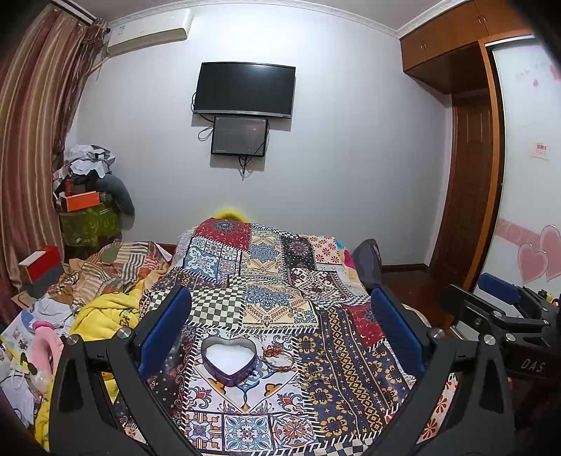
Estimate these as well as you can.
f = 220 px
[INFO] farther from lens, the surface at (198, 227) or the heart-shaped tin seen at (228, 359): The surface at (198, 227).
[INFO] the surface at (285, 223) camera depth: 172 centimetres.
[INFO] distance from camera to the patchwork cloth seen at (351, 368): 34 centimetres.
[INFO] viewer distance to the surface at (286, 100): 137 centimetres.
